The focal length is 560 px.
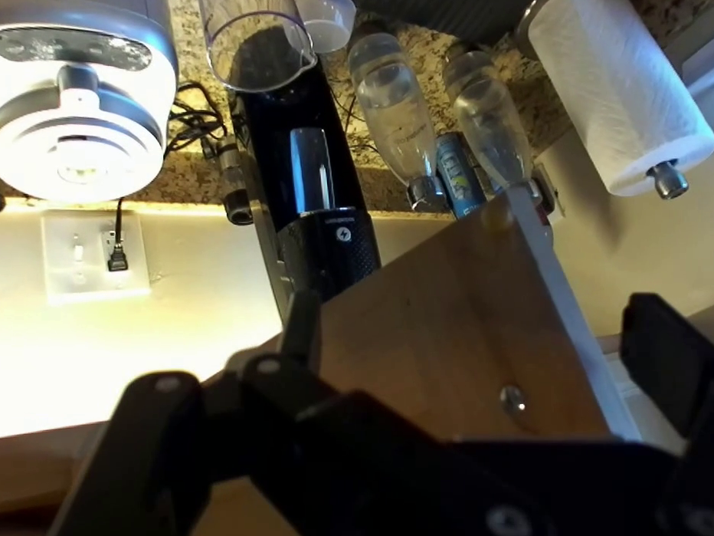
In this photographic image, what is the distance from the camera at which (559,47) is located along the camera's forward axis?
2.690 ft

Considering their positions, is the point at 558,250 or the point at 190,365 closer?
the point at 190,365

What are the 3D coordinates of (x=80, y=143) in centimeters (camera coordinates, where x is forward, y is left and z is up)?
(60.3, 29.3, 13.2)

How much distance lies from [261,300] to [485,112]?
45.0cm

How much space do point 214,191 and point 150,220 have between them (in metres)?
0.116

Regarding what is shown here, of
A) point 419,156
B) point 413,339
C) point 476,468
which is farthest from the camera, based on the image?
point 419,156

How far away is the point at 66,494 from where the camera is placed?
377mm

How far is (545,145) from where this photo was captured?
1.083 meters

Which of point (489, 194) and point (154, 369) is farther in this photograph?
point (489, 194)

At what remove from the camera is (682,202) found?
867 millimetres

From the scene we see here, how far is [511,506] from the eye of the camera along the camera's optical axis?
7.1cm

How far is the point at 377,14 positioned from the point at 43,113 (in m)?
0.445

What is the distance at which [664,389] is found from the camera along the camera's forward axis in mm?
137

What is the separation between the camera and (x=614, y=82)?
0.756 metres

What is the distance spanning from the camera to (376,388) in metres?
0.211

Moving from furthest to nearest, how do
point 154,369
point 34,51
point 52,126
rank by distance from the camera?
1. point 154,369
2. point 52,126
3. point 34,51

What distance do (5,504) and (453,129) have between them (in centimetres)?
95.2

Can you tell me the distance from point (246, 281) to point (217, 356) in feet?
0.435

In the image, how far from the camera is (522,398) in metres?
0.172

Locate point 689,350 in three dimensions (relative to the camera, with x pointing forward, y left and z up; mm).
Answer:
(127, -76, -19)

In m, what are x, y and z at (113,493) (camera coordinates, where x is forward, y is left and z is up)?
(0.082, 0.035, -0.033)

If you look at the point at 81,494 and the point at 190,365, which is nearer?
the point at 81,494

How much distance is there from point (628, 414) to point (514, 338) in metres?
0.038
